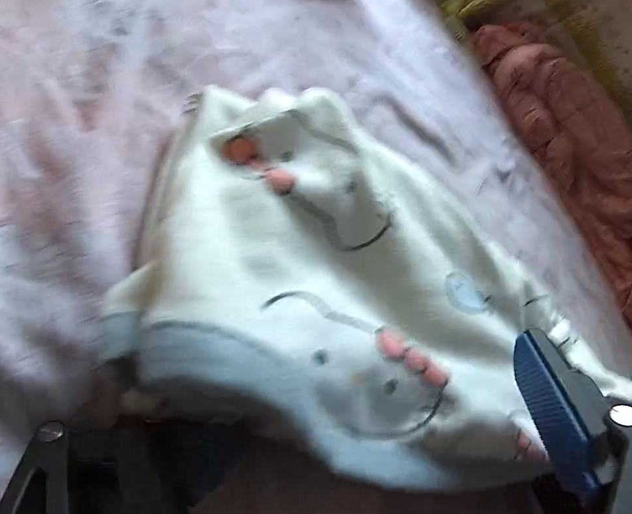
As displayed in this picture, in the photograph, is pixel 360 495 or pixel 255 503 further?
pixel 360 495

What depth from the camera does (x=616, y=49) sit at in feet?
3.135

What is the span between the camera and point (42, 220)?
9.4 centimetres

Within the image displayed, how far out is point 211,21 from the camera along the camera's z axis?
7.64 inches

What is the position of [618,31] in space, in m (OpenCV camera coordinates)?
(0.989, -0.760, 0.917)

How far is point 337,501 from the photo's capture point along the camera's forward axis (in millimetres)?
116

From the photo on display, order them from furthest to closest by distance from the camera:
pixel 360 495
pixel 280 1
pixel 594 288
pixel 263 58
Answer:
pixel 594 288, pixel 280 1, pixel 263 58, pixel 360 495

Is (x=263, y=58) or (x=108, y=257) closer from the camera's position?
(x=108, y=257)

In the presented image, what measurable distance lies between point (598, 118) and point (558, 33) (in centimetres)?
38.3

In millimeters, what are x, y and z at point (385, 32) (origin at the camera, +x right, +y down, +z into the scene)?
(81, -287, 457)

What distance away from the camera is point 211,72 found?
175 mm

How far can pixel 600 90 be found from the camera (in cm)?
89.4

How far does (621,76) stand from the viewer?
39.40 inches

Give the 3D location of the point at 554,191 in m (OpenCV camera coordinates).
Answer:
(0.554, -0.150, 0.821)

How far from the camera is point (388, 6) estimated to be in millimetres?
565

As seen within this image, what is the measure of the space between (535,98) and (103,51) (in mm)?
1007

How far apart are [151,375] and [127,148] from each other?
81 mm

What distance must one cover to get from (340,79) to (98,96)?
20.0 cm

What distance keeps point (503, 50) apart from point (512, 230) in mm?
758

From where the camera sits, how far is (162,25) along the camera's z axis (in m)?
0.161

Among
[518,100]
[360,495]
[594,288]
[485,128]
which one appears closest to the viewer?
[360,495]

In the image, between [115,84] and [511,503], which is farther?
[511,503]

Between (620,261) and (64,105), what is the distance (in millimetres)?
1118
